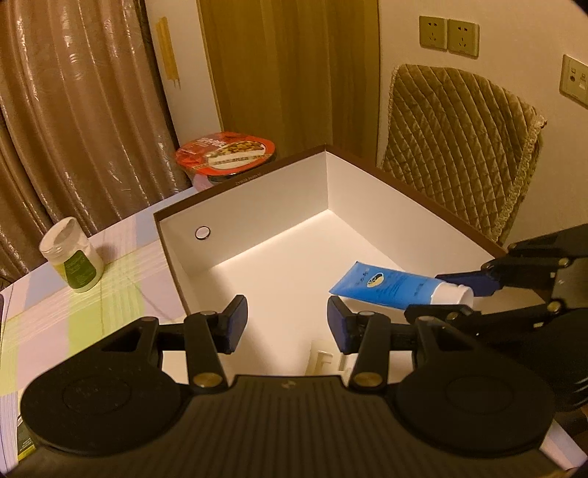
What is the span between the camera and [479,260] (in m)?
0.21

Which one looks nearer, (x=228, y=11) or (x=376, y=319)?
(x=376, y=319)

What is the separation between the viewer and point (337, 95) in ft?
2.16

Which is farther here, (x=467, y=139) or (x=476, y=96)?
(x=467, y=139)

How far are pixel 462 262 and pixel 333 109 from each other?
57.7cm

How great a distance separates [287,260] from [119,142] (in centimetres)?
119.0

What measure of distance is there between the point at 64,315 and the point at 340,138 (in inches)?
30.78

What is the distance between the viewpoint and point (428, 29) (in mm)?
475

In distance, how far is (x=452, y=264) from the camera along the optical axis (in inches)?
9.84

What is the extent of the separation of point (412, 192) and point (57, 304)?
1.836ft

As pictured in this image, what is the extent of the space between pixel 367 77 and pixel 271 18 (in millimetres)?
351

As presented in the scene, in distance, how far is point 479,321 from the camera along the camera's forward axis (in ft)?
0.36

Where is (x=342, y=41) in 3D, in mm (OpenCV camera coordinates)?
(139, -494, 567)

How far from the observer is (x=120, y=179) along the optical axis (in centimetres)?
120.1

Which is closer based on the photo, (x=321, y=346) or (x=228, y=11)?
(x=321, y=346)

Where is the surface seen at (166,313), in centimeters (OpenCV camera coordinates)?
(-15.9, 10.2, 32.2)

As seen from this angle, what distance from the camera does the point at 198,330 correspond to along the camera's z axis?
0.09m

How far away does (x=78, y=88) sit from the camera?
830 mm

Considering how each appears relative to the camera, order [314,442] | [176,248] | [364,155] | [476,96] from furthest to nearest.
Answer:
[364,155] > [476,96] > [176,248] > [314,442]

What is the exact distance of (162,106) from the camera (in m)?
1.10

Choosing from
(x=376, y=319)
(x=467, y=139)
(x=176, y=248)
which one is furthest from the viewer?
(x=467, y=139)

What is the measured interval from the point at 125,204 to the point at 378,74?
1336mm

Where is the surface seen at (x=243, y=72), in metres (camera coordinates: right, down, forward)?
(-0.094, -0.339, 0.495)
